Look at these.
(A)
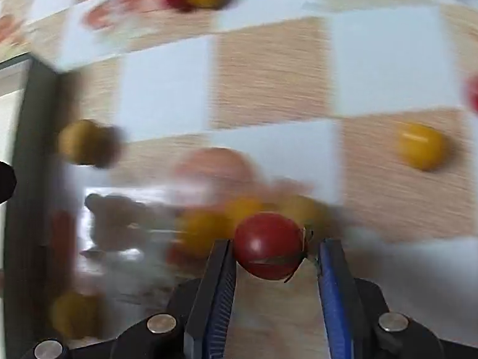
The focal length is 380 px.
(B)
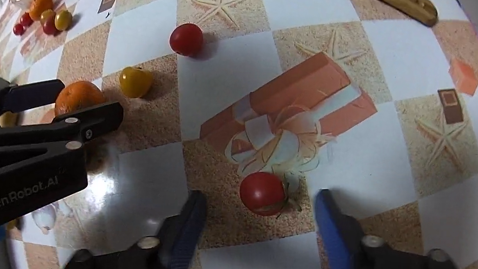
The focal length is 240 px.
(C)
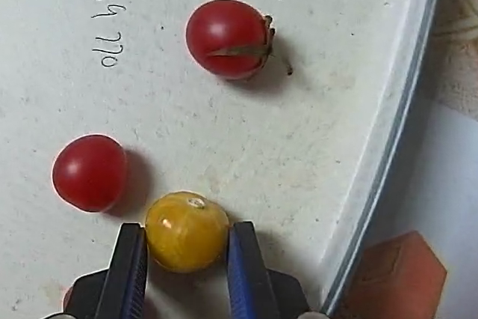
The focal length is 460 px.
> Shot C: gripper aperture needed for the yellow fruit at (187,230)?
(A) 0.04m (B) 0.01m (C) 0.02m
C
